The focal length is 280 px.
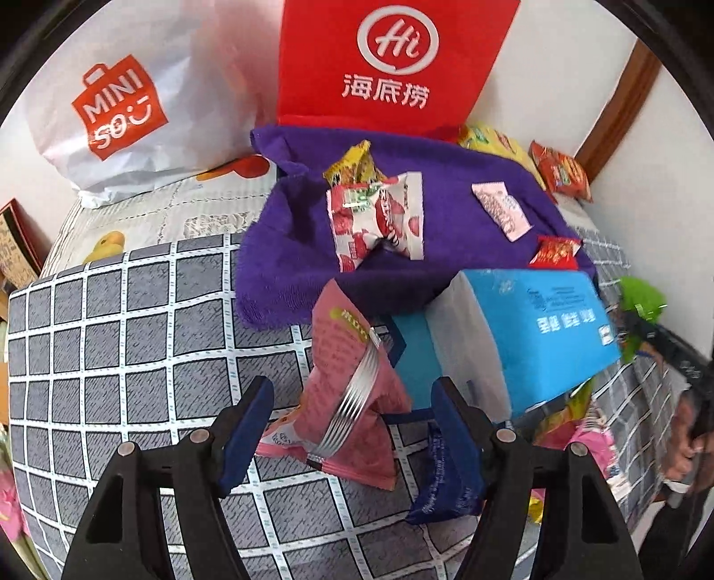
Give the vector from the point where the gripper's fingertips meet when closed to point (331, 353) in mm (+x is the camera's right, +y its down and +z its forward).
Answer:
(-8, -17, -17)

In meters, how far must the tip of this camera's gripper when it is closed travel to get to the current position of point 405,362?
0.054

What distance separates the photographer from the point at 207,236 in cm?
19.5

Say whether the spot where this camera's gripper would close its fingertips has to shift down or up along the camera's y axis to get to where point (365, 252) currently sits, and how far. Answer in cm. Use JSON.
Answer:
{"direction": "up", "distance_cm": 7.4}

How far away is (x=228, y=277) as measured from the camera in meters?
0.172

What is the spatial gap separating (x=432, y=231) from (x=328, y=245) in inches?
3.90

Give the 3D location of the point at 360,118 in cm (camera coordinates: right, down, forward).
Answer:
(1.0, -21.3, 25.0)

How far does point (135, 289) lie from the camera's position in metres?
0.153

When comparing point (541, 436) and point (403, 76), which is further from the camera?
point (403, 76)

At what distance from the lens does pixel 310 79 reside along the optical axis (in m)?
0.199

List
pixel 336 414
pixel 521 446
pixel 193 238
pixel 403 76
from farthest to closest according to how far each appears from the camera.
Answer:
pixel 403 76 > pixel 193 238 > pixel 336 414 > pixel 521 446

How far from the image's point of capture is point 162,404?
0.128 meters

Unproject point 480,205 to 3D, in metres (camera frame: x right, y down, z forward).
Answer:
(0.146, -0.119, 0.272)

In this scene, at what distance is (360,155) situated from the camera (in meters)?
0.172

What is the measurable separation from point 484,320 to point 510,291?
29 millimetres

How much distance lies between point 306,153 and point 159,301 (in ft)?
0.653

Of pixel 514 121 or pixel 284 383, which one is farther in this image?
pixel 514 121

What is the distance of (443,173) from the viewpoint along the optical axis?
0.292 m

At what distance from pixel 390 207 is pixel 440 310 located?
77 mm

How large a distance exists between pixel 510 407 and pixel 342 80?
1.011 feet

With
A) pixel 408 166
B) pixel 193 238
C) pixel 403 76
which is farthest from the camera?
pixel 408 166

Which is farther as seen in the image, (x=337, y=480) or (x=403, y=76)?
(x=403, y=76)

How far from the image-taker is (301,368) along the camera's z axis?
0.521ft

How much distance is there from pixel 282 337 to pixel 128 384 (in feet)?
0.366

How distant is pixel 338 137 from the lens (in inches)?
10.02

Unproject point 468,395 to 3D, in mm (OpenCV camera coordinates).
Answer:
(68, 50, 145)

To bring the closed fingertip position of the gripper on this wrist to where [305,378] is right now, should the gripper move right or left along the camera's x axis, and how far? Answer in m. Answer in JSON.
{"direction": "left", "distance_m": 0.027}
